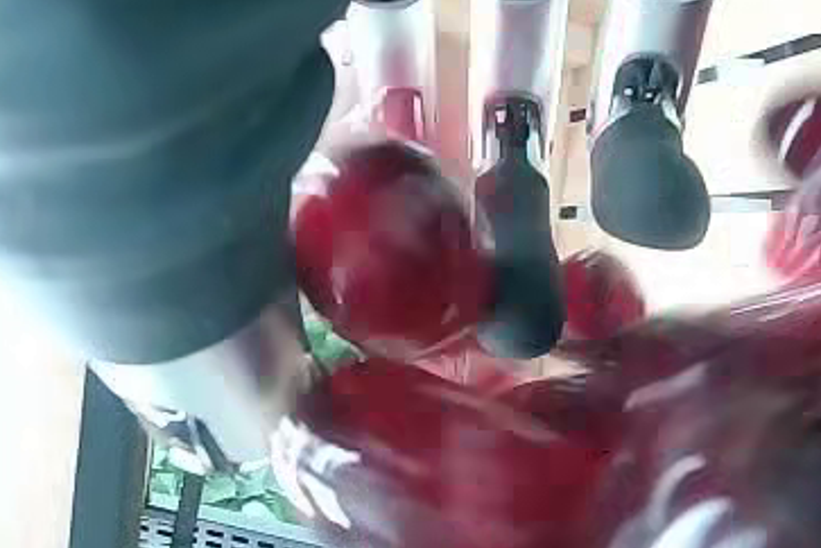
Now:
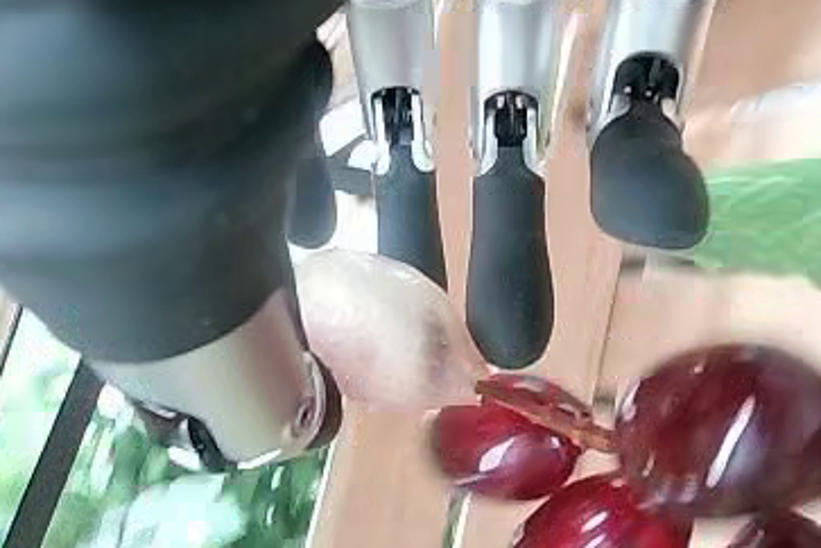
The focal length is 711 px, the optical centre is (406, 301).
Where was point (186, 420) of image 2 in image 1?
on the gripper
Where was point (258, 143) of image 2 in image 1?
on the gripper
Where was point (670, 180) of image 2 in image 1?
on the gripper
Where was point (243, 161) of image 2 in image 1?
on the gripper
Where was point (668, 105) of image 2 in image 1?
on the gripper
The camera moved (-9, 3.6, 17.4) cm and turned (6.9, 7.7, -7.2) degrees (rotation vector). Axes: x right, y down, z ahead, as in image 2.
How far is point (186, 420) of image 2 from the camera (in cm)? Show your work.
In image 1: it moves with the camera, so can't triangulate
Depth by eye ≈ 8.6 cm
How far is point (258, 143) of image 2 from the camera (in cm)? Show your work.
In image 1: it moves with the camera, so can't triangulate
Depth by eye ≈ 6.2 cm
